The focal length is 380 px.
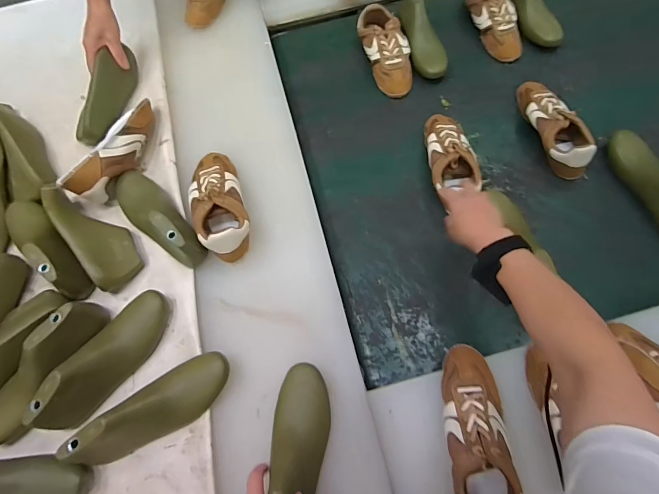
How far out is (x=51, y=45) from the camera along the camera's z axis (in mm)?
1012

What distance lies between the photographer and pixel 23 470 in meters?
0.539

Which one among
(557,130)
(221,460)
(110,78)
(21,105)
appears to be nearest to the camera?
(221,460)

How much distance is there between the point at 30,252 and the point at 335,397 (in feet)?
1.738

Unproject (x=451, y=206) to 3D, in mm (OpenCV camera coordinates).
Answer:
(178, -58, 536)

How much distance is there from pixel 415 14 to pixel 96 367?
89.5 cm

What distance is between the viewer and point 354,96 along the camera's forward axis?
0.830 meters

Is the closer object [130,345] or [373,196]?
[130,345]

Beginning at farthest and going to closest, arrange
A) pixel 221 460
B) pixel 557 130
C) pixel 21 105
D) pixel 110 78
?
pixel 21 105 → pixel 110 78 → pixel 557 130 → pixel 221 460

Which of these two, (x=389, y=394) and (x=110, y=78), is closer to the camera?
(x=389, y=394)

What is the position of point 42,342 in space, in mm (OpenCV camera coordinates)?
(-409, 137, 568)

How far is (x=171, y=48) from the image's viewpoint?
34.58 inches

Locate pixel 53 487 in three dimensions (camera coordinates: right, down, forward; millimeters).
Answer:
(-362, 319, 523)

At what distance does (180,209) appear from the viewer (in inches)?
28.00

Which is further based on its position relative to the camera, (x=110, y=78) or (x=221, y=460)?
(x=110, y=78)

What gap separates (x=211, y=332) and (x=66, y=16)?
961 millimetres

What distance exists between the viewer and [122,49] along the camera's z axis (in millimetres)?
807

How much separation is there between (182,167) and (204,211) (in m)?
0.164

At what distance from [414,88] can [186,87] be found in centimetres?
49.4

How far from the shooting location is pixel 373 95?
2.708 ft

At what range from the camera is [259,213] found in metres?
0.708

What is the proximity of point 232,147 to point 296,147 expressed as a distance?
128 millimetres

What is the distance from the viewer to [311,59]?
0.884m
